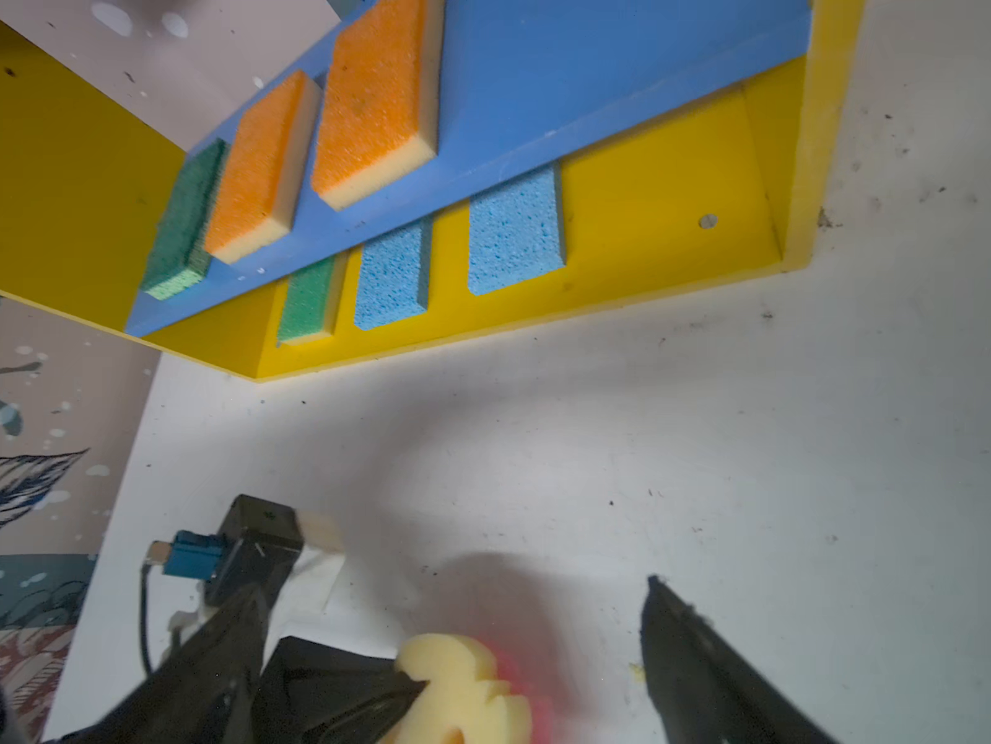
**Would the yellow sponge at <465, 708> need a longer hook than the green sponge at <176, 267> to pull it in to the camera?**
no

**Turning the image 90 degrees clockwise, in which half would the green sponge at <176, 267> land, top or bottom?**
top

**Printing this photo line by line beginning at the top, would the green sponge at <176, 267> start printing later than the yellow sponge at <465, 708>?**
no

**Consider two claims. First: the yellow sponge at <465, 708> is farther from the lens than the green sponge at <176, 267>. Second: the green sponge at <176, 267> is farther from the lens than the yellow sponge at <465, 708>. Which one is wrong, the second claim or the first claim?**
the first claim

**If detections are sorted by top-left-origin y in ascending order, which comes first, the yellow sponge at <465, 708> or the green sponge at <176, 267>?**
the green sponge

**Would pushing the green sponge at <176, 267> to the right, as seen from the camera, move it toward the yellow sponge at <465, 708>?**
yes

